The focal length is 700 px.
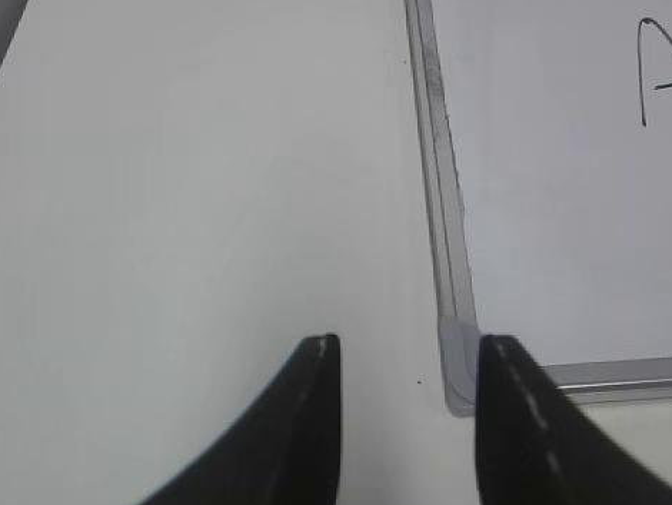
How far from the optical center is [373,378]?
35.4cm

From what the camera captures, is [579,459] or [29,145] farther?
[29,145]

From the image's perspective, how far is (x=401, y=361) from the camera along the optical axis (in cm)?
35.7

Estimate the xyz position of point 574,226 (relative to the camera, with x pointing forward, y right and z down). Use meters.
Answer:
(0.385, 0.133, -0.014)

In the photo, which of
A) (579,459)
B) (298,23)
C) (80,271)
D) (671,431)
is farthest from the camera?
(298,23)

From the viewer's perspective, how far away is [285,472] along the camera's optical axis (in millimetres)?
79

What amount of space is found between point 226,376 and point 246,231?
0.296 ft

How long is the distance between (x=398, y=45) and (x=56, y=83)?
245 millimetres

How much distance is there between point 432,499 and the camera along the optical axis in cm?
31.9

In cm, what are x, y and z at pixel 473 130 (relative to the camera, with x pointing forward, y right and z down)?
(43.4, 8.7, -7.6)

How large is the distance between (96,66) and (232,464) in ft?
1.611

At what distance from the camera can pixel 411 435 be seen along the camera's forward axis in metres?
0.336

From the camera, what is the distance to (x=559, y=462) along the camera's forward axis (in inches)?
3.12

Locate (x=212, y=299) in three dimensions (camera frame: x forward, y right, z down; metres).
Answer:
(0.393, -0.067, 0.025)

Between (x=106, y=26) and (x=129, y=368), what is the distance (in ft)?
0.964

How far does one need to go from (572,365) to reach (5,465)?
27.5 centimetres

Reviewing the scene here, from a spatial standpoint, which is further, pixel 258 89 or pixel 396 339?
pixel 258 89

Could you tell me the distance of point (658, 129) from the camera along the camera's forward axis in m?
0.415

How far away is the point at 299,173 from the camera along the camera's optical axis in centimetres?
43.6

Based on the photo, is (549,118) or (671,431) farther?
(549,118)

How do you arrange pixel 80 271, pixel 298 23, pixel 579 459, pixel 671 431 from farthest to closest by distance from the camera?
pixel 298 23 → pixel 80 271 → pixel 671 431 → pixel 579 459

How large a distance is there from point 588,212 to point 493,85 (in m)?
0.116

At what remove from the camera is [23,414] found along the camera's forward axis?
0.370 m
